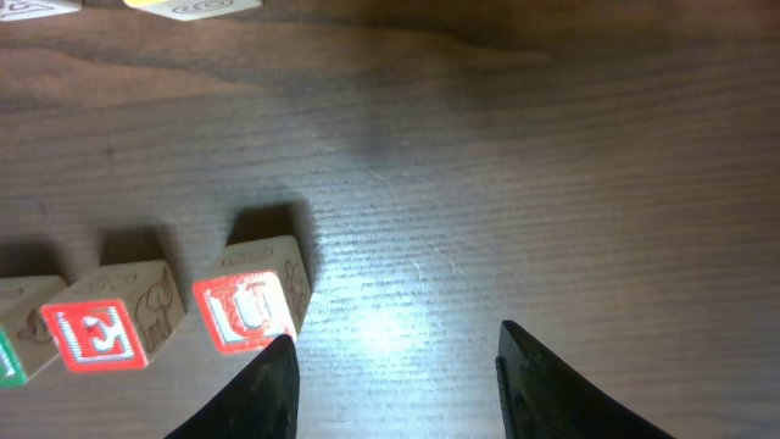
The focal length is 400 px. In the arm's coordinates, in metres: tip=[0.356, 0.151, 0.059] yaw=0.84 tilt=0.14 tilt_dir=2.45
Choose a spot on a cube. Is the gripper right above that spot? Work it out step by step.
Cube: at (28, 349)
Spot straight below the gripper: (387, 254)
Error right in the image ≈ -0.134 m
Error up in the image ≈ -0.029 m
Image right, in the arm's axes = (cos(yaw), sin(yaw)) = (cos(0.84), sin(0.84)) = (0.667, 0.745)
Image up, in the arm's axes = (-sin(yaw), cos(yaw)) = (-0.745, 0.667)
Move = error right × image right + error up × image up = -0.134 × (0.667, 0.745) + (-0.029) × (-0.745, 0.667) = (-0.068, -0.119) m
Target = tip + move = (0.356, 0.151) + (-0.068, -0.119) = (0.288, 0.032) m
Length of the move = √((-0.068)² + (-0.119)²) = 0.137 m
Lined up (within 0.02 m)? 0.137 ≥ 0.02, so no
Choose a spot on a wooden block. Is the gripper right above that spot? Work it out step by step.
Wooden block: at (112, 317)
Spot straight below the gripper: (387, 254)
Error right in the image ≈ -0.096 m
Error up in the image ≈ -0.012 m
Image right, in the arm's axes = (cos(yaw), sin(yaw)) = (cos(0.84), sin(0.84)) = (0.667, 0.745)
Image up, in the arm's axes = (-sin(yaw), cos(yaw)) = (-0.745, 0.667)
Move = error right × image right + error up × image up = -0.096 × (0.667, 0.745) + (-0.012) × (-0.745, 0.667) = (-0.055, -0.080) m
Target = tip + move = (0.356, 0.151) + (-0.055, -0.080) = (0.301, 0.071) m
Length of the move = √((-0.055)² + (-0.080)²) = 0.097 m
Lined up (within 0.02 m)? 0.097 ≥ 0.02, so no
